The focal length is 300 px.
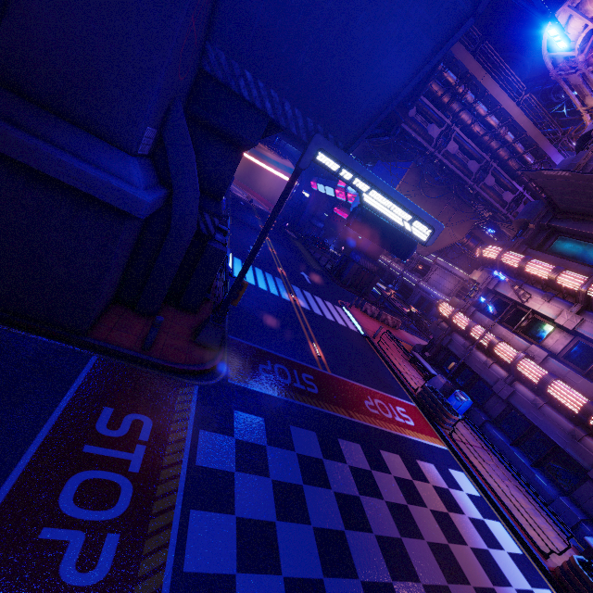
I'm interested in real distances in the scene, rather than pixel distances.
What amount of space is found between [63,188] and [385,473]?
11.4 metres

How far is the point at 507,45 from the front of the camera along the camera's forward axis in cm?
5341

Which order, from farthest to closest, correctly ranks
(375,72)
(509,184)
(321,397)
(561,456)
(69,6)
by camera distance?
(509,184) > (561,456) > (321,397) > (375,72) > (69,6)

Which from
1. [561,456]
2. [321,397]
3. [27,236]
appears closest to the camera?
[27,236]

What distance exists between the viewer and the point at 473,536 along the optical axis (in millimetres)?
9000

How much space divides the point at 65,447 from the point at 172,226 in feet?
18.8

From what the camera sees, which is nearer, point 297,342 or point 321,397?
point 321,397

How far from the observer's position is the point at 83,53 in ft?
18.4

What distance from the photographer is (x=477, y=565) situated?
8062 millimetres

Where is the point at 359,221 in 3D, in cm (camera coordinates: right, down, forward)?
(196, -234, 929)

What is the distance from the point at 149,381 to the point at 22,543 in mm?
3732

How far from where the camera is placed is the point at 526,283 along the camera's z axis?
1736cm

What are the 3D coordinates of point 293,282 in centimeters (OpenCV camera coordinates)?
(-26, -115, 2381)

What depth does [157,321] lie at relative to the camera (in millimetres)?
7820

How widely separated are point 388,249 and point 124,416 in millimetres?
8690

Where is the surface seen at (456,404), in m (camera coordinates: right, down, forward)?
(8.92, 6.02, 16.55)

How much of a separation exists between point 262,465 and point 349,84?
10127mm

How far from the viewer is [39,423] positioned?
213 inches

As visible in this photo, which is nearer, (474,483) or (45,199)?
(45,199)

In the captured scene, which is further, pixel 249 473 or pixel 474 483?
pixel 474 483

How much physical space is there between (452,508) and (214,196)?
1315 cm

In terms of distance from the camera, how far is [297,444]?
8.42 m

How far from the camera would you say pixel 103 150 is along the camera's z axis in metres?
6.15
